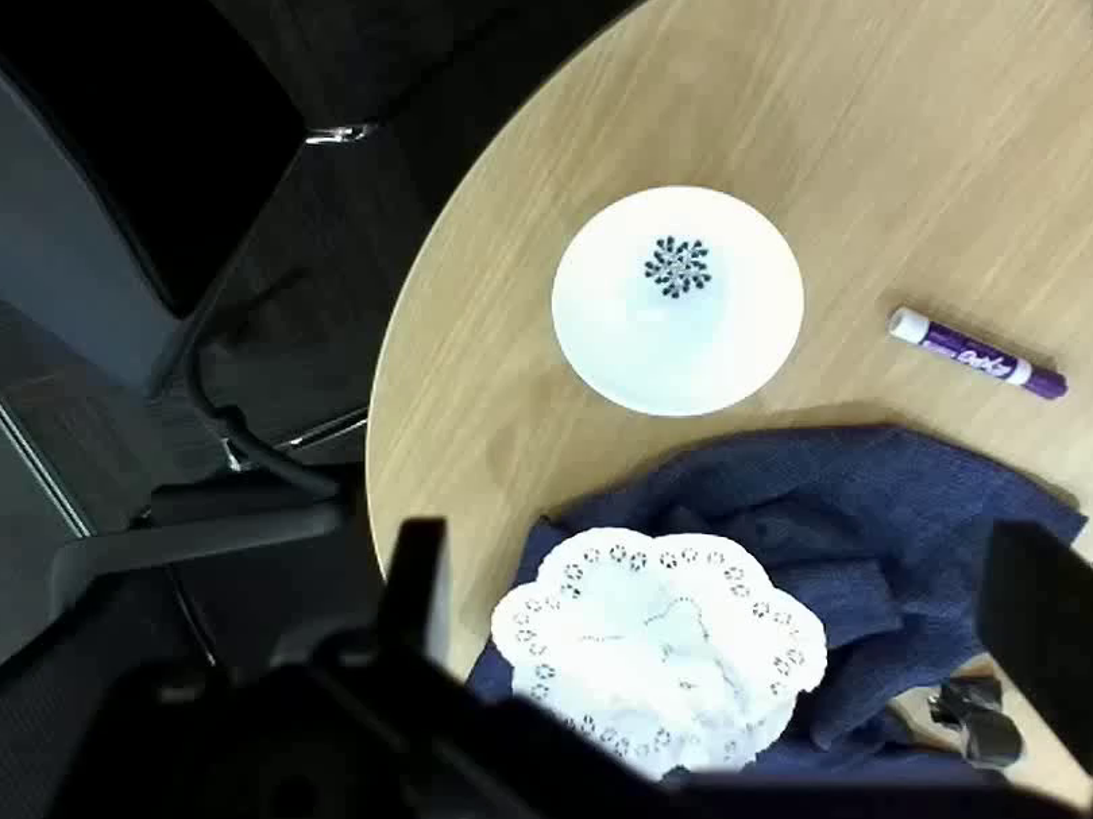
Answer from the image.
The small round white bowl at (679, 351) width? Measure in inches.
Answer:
Around 5.8 inches.
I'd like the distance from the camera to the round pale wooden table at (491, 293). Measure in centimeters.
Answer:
Around 66.2 centimeters.
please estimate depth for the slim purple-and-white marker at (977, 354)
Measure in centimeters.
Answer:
Around 62.1 centimeters.
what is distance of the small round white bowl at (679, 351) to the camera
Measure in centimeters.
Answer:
Around 64.3 centimeters.
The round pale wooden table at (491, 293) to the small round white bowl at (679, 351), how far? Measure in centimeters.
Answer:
Around 13.0 centimeters.
